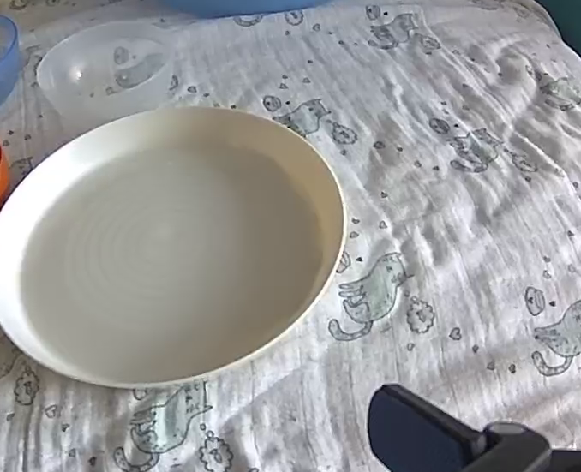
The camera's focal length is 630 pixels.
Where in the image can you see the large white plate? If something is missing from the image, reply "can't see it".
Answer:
[164, 244]
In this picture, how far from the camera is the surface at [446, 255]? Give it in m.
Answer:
approximately 0.321m
